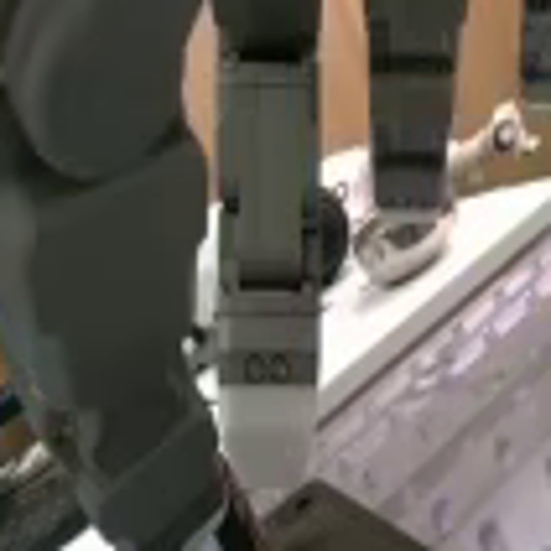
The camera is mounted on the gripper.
Can you tell if the surface at x=376, y=392 is more than 0.5 metres away from the camera?
no
Can you tell if the surface at x=345, y=137 is more than 1 metre away from the camera?
yes
Can you tell if the surface at x=49, y=532 is more than 0.9 metres away from the camera?
no
Can you tell if the surface at x=486, y=80 is more than 5 metres away from the camera?
no
